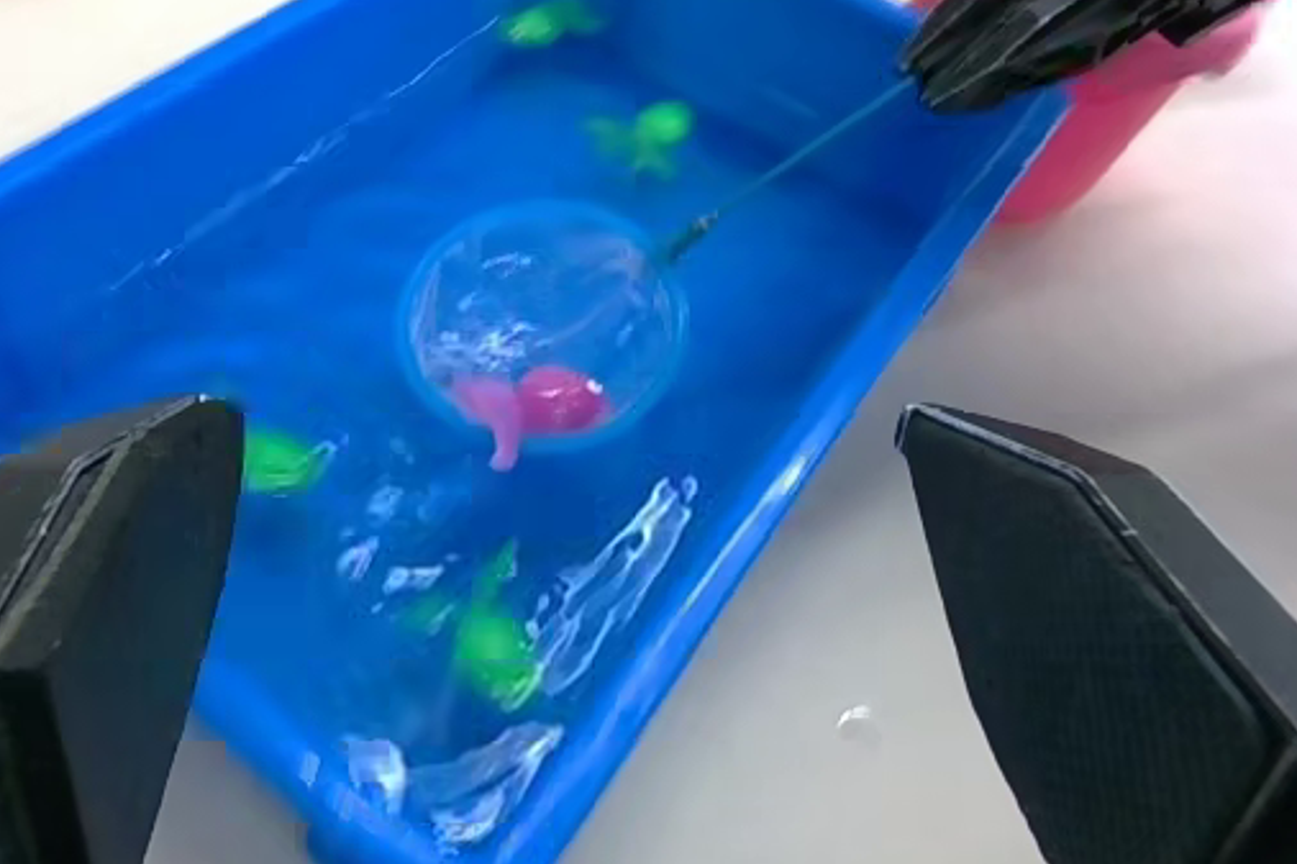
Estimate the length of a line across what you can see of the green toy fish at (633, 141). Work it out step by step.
True size ≈ 3.1 cm
Edge pixels: (598, 141), (683, 141)
Size in the image = 683 - 598 = 85 px
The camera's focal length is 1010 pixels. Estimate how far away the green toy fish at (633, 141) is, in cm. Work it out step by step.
Distance = focal length * true size / size in the image = 1010 * 3.1 / 85 = 36.8 cm
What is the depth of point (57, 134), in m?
0.245
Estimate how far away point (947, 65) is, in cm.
24.2
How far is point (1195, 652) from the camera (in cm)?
6.1
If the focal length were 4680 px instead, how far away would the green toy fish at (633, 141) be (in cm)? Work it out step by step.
Distance = focal length * true size / size in the image = 4680 * 3.1 / 85 = 170.7 cm
